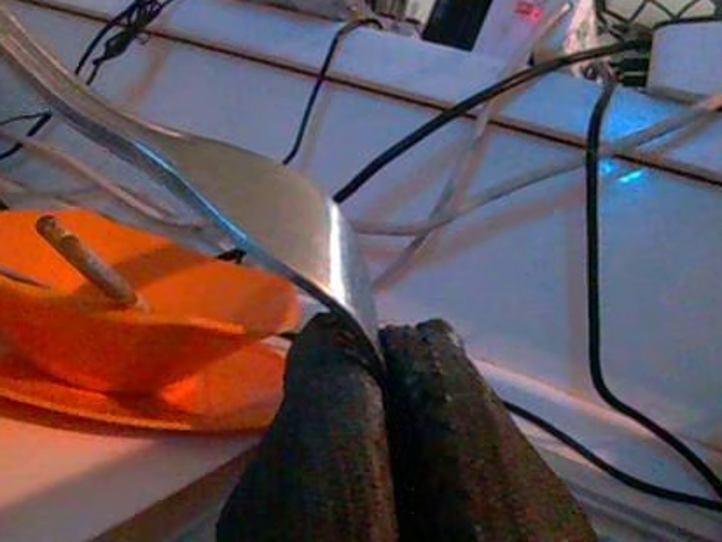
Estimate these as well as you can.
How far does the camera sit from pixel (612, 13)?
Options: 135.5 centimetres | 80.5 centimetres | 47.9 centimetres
47.9 centimetres
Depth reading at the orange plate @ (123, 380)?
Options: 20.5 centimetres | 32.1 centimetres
32.1 centimetres
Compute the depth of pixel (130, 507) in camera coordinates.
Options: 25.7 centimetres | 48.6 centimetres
25.7 centimetres
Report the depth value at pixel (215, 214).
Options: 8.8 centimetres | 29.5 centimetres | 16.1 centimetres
8.8 centimetres
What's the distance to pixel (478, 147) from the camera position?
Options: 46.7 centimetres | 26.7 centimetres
46.7 centimetres
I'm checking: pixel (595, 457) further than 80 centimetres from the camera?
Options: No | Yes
No
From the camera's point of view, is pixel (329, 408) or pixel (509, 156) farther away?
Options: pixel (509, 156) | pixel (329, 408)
pixel (509, 156)
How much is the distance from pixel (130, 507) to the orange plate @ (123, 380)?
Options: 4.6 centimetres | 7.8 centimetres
7.8 centimetres
